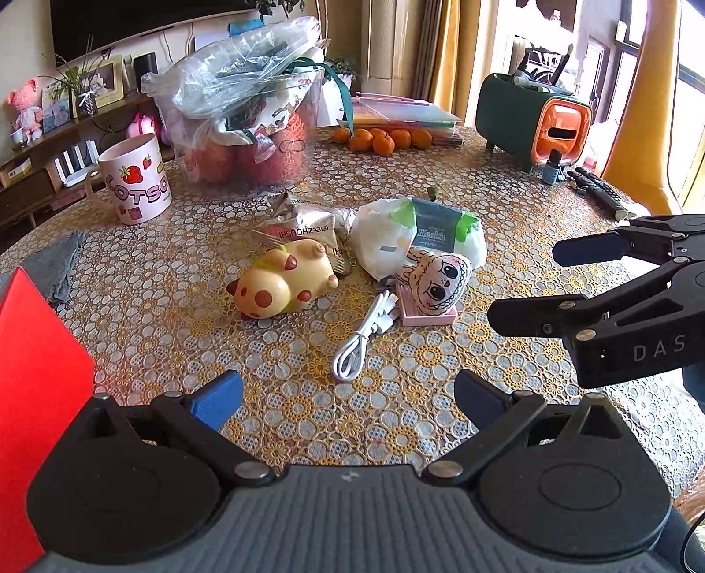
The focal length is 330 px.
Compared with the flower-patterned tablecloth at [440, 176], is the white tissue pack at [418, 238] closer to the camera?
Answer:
yes
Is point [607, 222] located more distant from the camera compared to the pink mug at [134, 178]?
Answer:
yes
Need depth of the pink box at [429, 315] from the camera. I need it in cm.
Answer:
23.8cm
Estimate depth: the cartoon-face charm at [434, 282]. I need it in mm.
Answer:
234mm
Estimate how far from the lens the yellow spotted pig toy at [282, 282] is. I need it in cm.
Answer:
22.3cm
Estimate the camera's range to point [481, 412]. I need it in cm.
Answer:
9.8cm
